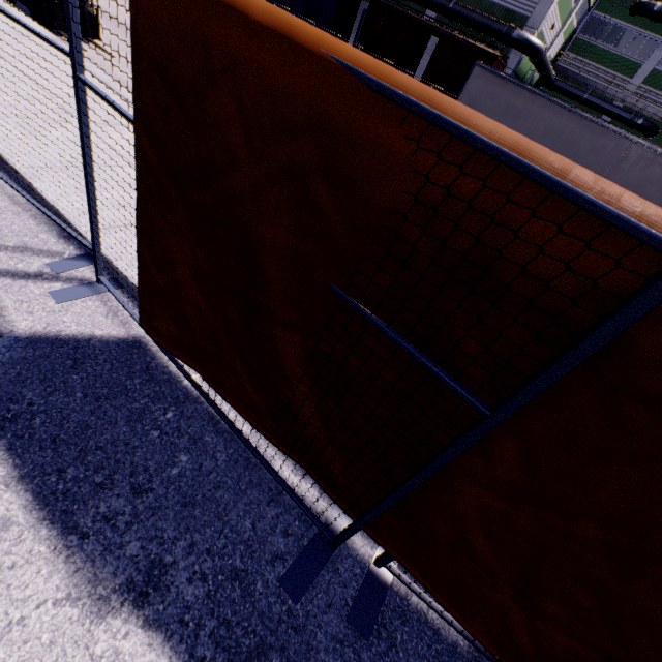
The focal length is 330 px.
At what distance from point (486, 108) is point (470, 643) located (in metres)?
19.7

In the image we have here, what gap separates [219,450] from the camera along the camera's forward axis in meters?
2.33

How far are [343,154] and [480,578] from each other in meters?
1.96

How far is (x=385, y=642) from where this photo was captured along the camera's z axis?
191 centimetres

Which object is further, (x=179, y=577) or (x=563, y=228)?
(x=179, y=577)

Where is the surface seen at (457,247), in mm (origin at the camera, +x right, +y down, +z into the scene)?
(396, -260, 1035)

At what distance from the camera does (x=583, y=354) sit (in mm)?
905

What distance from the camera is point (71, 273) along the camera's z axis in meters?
2.95

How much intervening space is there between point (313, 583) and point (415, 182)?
2223mm

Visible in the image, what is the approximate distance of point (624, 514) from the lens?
1099 millimetres

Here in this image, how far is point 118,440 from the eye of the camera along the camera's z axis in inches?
84.4

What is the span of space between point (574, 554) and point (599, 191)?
130 cm

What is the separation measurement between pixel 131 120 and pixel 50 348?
1.70 metres

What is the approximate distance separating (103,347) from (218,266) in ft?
5.06

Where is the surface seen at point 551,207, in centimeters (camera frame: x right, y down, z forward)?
(59, -33, 88)

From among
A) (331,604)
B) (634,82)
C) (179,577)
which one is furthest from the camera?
(634,82)

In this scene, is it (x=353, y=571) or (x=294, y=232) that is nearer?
(x=294, y=232)

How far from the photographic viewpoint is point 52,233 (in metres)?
3.20

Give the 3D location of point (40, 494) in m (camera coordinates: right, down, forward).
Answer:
(-1.59, 0.90, 1.81)

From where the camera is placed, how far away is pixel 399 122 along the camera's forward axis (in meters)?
0.99

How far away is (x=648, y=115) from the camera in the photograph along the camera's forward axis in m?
33.4

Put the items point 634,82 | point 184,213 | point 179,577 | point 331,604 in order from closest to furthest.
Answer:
point 184,213
point 179,577
point 331,604
point 634,82
